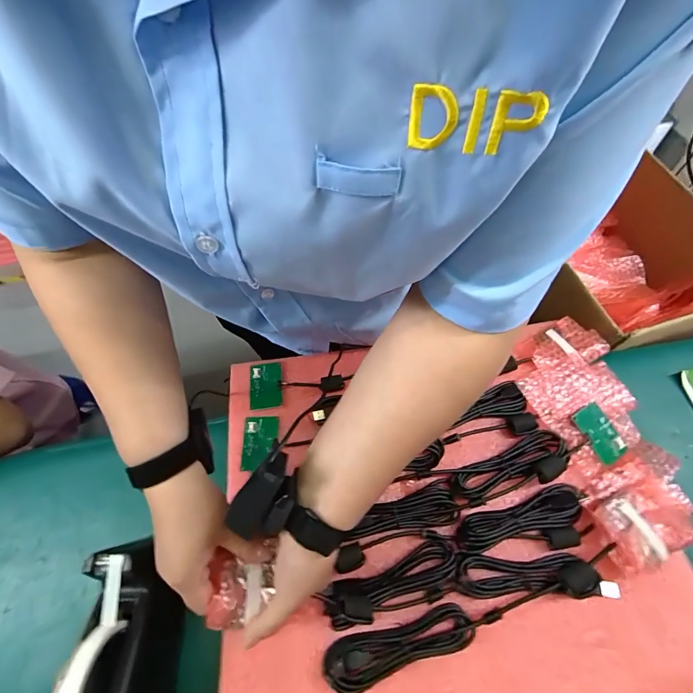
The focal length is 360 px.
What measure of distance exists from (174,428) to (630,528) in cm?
47.6

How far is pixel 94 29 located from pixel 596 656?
58.7 cm

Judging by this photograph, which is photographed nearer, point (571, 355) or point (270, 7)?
point (270, 7)

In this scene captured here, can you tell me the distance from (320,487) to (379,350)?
12.0 centimetres

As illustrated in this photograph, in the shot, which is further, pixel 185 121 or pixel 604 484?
pixel 604 484

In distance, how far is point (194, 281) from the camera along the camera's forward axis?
0.858 feet

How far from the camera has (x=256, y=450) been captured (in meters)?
0.463

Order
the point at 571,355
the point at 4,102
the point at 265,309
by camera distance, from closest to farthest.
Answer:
1. the point at 4,102
2. the point at 265,309
3. the point at 571,355

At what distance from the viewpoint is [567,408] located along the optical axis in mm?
461

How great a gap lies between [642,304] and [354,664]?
0.689 meters

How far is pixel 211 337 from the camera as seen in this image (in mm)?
599

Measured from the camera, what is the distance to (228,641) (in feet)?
1.212

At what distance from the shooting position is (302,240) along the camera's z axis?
18.4cm

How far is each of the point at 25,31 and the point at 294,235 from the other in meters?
0.119

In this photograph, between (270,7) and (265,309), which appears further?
(265,309)

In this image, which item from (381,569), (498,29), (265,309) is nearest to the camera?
(498,29)

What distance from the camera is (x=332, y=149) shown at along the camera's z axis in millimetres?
150

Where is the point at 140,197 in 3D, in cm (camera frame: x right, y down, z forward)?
(-10.1, -7.2, 17.8)

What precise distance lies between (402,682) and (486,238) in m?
0.419

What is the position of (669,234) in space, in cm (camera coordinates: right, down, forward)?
(58.8, -20.4, 66.2)

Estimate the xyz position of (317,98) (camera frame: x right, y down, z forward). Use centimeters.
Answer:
(-1.1, -9.4, 13.8)

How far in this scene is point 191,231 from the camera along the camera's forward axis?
0.191 m

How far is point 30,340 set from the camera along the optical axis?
190.6 cm
